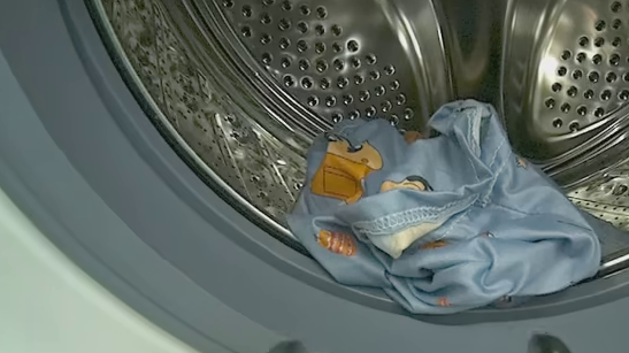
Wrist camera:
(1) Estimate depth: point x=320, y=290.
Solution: roughly 26.1 cm
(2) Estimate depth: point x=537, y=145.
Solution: roughly 53.3 cm
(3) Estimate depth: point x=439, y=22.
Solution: roughly 49.3 cm
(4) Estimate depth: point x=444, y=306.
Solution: roughly 24.6 cm
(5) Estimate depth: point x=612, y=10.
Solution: roughly 46.4 cm
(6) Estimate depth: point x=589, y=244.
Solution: roughly 23.4 cm
